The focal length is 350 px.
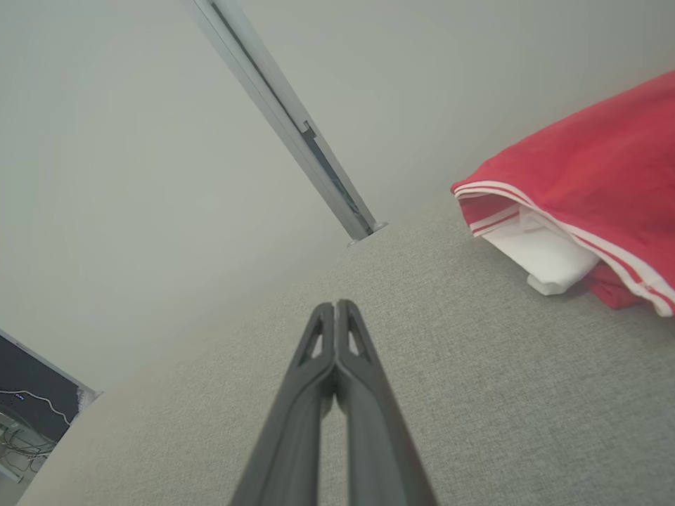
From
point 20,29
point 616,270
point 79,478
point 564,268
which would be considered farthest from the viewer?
point 20,29

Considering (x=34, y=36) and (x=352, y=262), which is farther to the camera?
(x=34, y=36)

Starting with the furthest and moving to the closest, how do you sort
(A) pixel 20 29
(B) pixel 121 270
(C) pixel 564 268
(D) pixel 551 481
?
1. (B) pixel 121 270
2. (A) pixel 20 29
3. (C) pixel 564 268
4. (D) pixel 551 481

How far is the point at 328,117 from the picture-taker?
27.28 inches

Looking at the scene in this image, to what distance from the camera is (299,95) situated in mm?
675

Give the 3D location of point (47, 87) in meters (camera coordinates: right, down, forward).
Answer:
(-0.551, -0.316, 0.652)

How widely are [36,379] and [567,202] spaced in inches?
72.88

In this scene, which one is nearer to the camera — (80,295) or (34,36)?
(34,36)

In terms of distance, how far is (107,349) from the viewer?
97.8 centimetres

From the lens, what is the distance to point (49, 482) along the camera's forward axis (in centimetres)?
46.2

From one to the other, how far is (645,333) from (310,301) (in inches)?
11.98

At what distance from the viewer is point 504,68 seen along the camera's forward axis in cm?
64.2

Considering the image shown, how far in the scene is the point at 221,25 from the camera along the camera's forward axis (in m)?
0.621

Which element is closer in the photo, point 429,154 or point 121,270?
point 429,154

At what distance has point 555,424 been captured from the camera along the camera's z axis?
174mm

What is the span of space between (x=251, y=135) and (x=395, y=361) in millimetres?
585

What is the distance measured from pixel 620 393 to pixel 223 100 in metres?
0.717

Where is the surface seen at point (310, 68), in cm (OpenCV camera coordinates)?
(-5.0, -33.5, 65.3)

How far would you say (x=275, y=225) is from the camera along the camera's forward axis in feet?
2.601

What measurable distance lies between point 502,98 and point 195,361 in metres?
0.700

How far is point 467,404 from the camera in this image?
0.676ft

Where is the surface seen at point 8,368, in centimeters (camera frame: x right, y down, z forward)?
(-131.3, 45.8, 127.9)

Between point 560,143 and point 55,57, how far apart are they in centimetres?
82.0
